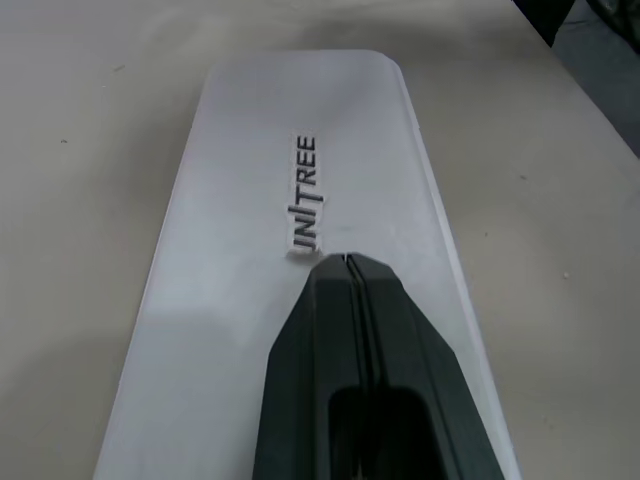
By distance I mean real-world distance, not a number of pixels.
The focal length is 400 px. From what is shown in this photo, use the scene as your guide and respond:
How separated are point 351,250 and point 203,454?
5.9 cm

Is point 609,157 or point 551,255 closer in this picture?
point 551,255

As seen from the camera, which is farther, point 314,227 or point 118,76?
point 118,76

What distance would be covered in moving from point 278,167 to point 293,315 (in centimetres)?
6.6

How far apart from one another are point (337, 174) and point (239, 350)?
6.1 cm

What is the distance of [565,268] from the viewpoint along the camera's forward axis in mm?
142

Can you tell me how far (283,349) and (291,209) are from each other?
58 millimetres

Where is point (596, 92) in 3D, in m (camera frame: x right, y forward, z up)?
(0.153, 0.217, 0.084)

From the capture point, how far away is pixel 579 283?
0.14m

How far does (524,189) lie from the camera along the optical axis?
0.527 ft

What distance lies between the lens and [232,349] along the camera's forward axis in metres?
0.09

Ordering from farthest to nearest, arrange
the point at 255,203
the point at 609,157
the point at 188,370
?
1. the point at 609,157
2. the point at 255,203
3. the point at 188,370

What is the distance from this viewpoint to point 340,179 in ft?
0.40

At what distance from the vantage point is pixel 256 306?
9.8 cm

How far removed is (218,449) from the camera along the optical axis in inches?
3.15

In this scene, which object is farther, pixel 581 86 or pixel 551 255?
pixel 581 86

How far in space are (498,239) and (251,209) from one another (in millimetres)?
83

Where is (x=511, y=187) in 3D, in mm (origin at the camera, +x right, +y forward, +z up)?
(76, 157, 22)

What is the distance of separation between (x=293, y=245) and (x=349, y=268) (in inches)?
1.17

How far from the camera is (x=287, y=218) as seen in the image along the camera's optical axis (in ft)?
0.37

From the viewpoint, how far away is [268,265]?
0.10m

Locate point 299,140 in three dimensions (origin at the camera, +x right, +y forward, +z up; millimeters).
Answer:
(-7, 132, 34)

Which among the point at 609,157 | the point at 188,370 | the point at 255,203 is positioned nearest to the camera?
the point at 188,370
